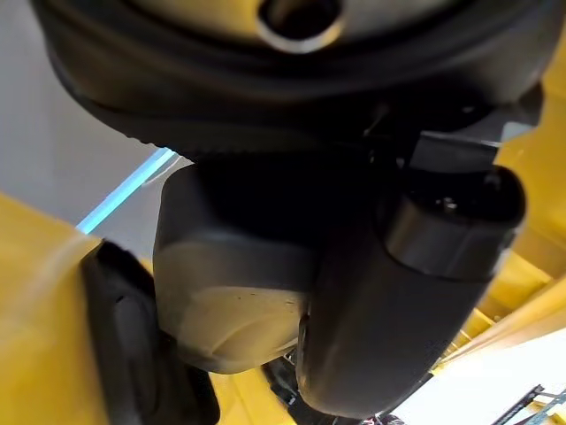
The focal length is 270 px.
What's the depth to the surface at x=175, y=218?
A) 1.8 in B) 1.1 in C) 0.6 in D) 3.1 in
D
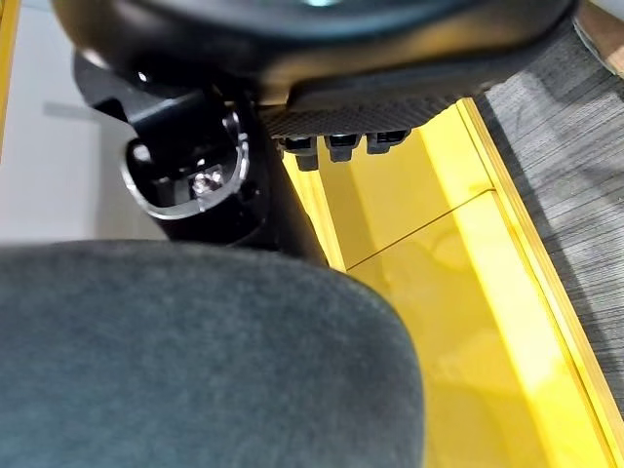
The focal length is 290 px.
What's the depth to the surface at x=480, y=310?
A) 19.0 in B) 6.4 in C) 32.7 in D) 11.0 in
A
